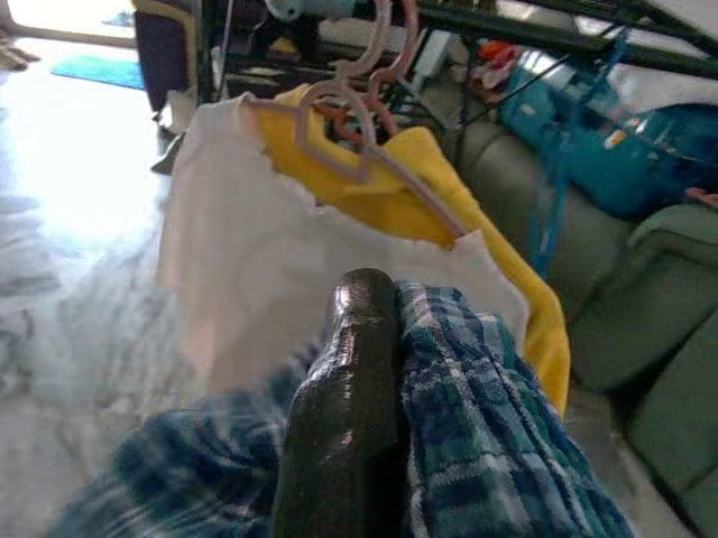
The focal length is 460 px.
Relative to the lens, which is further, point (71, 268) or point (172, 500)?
point (71, 268)

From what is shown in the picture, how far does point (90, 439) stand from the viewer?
0.843 meters

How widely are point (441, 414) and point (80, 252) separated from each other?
1.326 meters

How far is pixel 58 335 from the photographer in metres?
0.973

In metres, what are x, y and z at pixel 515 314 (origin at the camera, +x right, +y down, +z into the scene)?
(0.095, 0.029, 0.283)

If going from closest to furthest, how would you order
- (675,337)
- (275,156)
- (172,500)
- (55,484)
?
(172,500)
(275,156)
(55,484)
(675,337)

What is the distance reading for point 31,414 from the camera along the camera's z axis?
0.852 meters

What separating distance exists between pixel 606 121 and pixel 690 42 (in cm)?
55.5

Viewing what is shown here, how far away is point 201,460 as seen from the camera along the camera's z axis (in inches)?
3.85

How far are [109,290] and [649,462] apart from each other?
1329 mm

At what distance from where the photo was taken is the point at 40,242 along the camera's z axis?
115.7 centimetres

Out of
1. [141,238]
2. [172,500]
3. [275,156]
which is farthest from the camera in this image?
[141,238]

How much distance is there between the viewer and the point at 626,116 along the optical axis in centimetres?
101.9

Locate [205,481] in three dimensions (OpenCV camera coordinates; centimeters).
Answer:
(-3.4, 4.5, 9.6)

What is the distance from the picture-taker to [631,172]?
1.016 metres

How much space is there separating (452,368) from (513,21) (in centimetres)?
35.7

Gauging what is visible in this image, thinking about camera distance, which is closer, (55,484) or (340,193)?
(340,193)

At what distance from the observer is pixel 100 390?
2.978ft

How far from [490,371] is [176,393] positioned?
991 millimetres

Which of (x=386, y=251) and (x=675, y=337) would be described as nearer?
(x=386, y=251)

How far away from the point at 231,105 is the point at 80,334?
839 mm

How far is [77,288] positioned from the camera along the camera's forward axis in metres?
1.074

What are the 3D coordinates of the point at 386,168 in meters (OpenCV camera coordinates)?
(0.016, -0.070, 0.317)
